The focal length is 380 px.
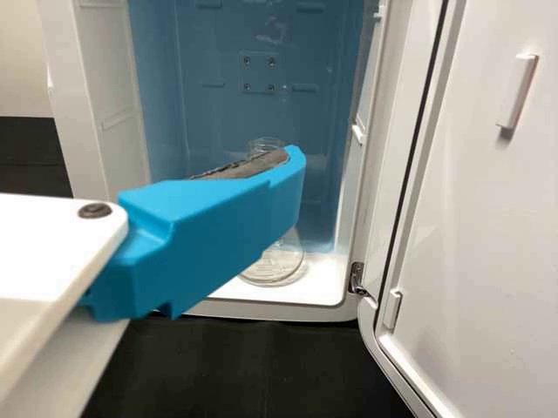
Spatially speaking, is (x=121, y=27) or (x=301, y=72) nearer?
(x=121, y=27)

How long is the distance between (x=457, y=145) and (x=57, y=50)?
301 millimetres

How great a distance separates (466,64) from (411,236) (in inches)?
4.50

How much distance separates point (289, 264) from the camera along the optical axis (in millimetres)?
414

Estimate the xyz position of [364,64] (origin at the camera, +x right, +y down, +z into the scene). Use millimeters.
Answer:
(74, -121, 316)

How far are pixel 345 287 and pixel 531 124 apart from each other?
0.210 metres

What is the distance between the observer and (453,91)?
0.720 ft

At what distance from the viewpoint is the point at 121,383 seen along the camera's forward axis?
316 millimetres

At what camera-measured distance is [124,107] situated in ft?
1.207

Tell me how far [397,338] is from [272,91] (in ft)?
0.985

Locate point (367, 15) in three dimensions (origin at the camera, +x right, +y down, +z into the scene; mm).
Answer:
(74, -157, 308)

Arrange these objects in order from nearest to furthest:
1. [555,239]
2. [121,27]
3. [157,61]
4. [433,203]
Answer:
[555,239] < [433,203] < [121,27] < [157,61]

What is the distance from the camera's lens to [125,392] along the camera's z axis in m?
0.310

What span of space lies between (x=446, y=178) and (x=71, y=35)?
0.959 ft

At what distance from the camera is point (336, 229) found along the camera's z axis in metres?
0.418

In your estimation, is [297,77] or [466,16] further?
[297,77]

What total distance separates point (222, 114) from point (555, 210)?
36.6cm

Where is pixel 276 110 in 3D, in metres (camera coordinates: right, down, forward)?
(0.002, -0.122, 0.463)

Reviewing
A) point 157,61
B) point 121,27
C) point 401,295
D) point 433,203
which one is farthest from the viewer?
point 157,61

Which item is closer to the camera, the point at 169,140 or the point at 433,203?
the point at 433,203

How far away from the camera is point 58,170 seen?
68.4 centimetres

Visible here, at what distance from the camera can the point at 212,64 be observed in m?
0.432

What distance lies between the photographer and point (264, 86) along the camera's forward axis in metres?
0.446
